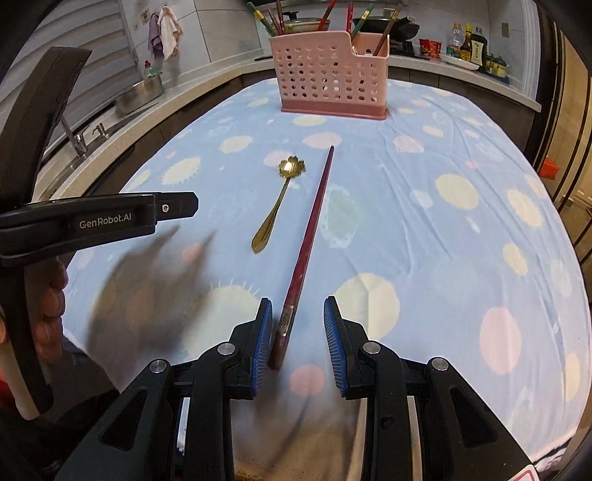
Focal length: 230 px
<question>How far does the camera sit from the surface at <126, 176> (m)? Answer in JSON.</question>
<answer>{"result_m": 0.424}</answer>
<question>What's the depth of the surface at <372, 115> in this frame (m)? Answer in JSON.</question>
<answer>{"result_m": 0.303}</answer>
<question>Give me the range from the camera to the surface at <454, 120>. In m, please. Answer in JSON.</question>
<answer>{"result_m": 0.298}</answer>
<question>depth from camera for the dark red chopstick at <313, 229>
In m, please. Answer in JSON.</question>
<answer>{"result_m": 0.178}</answer>
